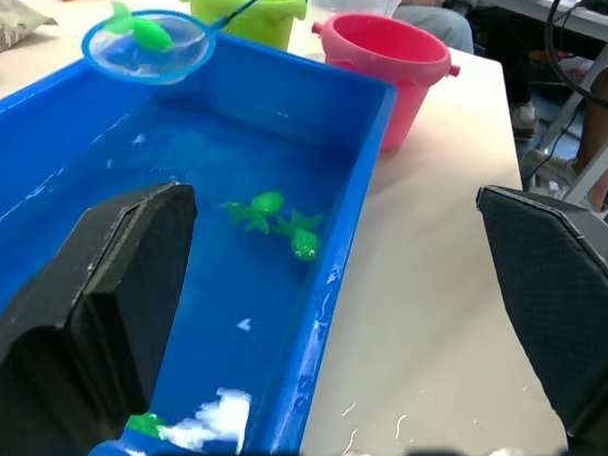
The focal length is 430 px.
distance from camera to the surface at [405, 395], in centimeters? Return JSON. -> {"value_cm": 21.3}
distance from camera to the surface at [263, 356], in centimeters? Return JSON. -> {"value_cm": 20.1}
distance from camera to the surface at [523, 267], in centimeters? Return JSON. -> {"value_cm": 7.9}
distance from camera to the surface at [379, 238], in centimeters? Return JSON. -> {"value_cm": 29.9}
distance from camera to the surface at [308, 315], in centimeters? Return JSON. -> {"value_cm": 15.5}
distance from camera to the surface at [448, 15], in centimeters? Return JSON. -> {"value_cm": 93.7}
